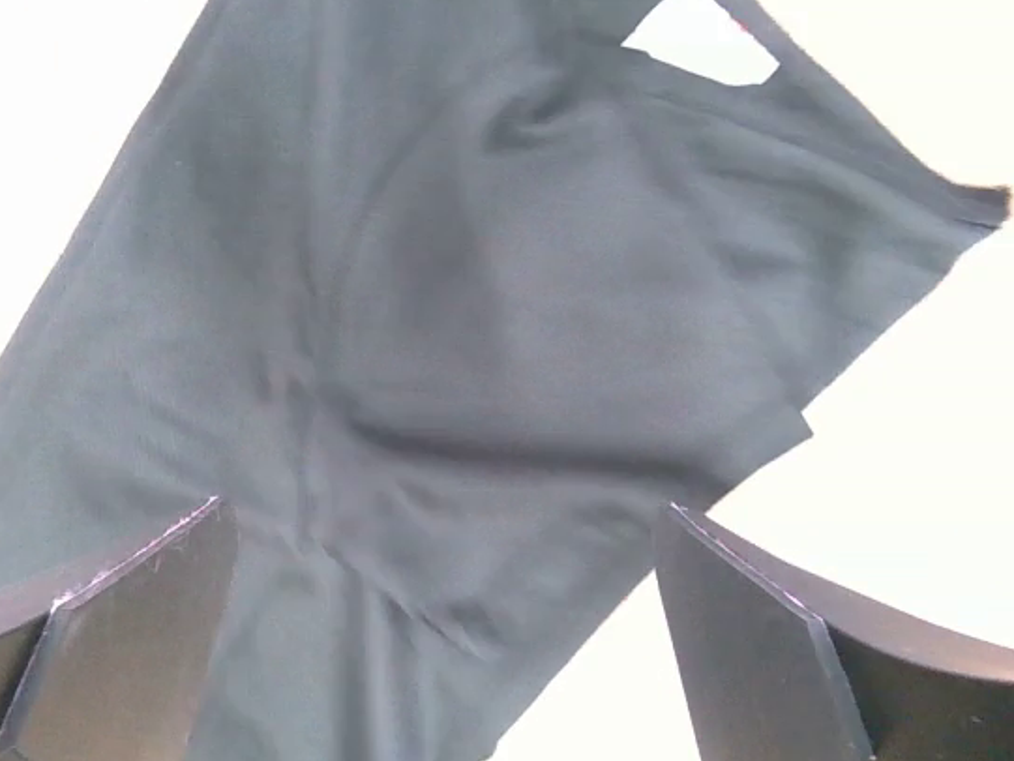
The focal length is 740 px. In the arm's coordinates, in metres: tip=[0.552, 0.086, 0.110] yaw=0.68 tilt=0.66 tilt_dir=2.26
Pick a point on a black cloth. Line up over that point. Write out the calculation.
Black cloth: pixel (450, 282)
Where the gripper would land: (444, 428)
Error right in the image ≈ 0.002 m
Error up in the image ≈ 0.045 m
Image right, in the arm's axes = (cos(yaw), sin(yaw)) = (cos(0.68), sin(0.68)) = (0.778, 0.629)
Image up, in the arm's axes = (-sin(yaw), cos(yaw)) = (-0.629, 0.778)
Move = error right × image right + error up × image up = 0.002 × (0.778, 0.629) + 0.045 × (-0.629, 0.778) = (-0.027, 0.036) m
New position = tip + move = (0.552, 0.086) + (-0.027, 0.036) = (0.525, 0.122) m
Distance to move = √((-0.027)² + 0.036²) = 0.045 m
Lined up already (within 0.02 m)? 0.045 ≥ 0.02, so no
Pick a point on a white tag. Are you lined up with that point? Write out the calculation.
White tag: pixel (686, 32)
Where the gripper would land: (444, 428)
Error right in the image ≈ 0.068 m
Error up in the image ≈ 0.116 m
Image right, in the arm's axes = (cos(yaw), sin(yaw)) = (cos(0.68), sin(0.68)) = (0.778, 0.629)
Image up, in the arm's axes = (-sin(yaw), cos(yaw)) = (-0.629, 0.778)
Move = error right × image right + error up × image up = 0.068 × (0.778, 0.629) + 0.116 × (-0.629, 0.778) = (-0.020, 0.133) m
New position = tip + move = (0.552, 0.086) + (-0.020, 0.133) = (0.532, 0.219) m
Distance to move = √((-0.020)² + 0.133²) = 0.134 m
Lined up (within 0.02 m)? 0.134 ≥ 0.02, so no
